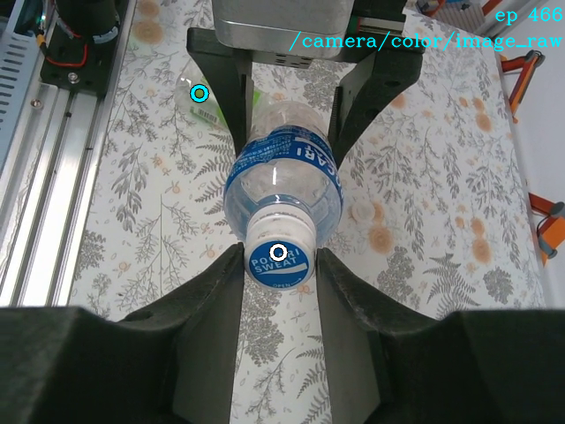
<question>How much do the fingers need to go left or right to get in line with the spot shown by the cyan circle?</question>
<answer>Close to 10.2 centimeters to the left.</answer>
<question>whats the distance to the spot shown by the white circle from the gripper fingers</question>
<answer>I'd put it at 1.3 centimeters.</answer>
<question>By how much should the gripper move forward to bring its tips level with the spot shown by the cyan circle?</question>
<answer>Estimated 29.6 centimeters.</answer>
